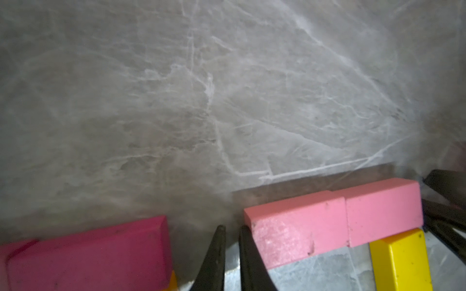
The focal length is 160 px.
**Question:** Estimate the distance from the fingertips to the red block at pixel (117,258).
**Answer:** 2.2 inches.

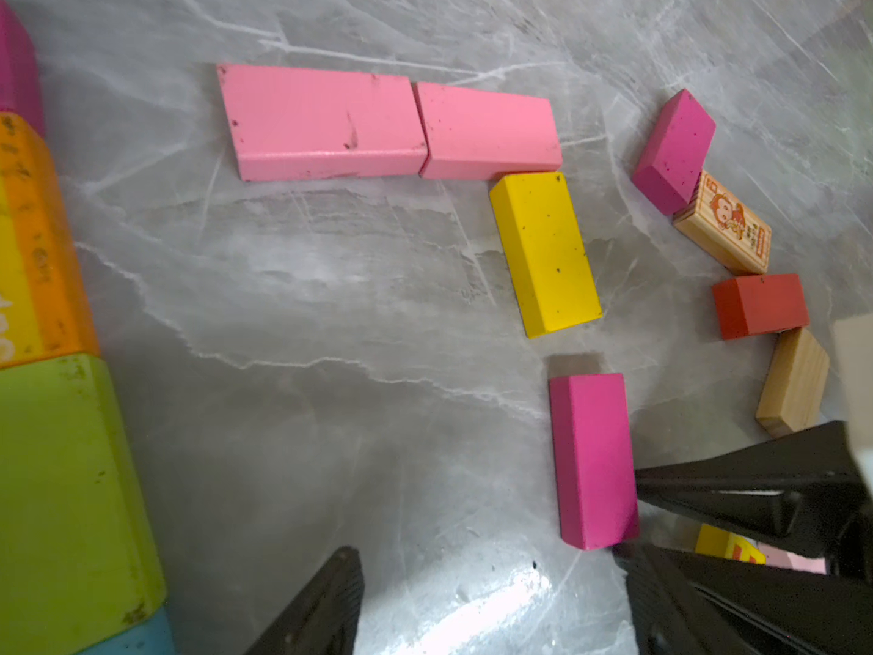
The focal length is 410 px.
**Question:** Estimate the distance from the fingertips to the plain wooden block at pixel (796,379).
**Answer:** 8.5 inches.

